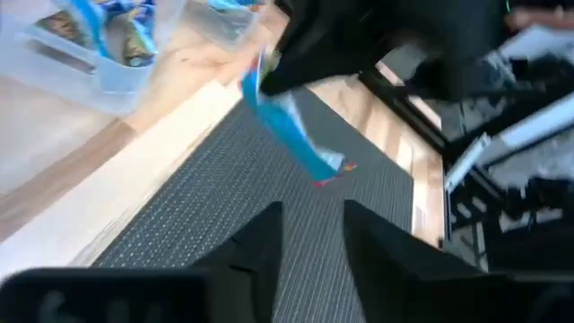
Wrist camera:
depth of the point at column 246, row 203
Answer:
Measured from the camera, the point at column 246, row 203 is 34.1 cm away.
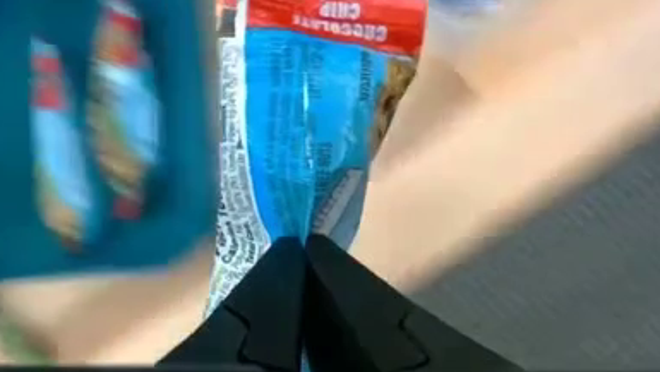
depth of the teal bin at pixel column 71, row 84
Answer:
Measured from the camera, the teal bin at pixel column 71, row 84 is 28.7 cm away.
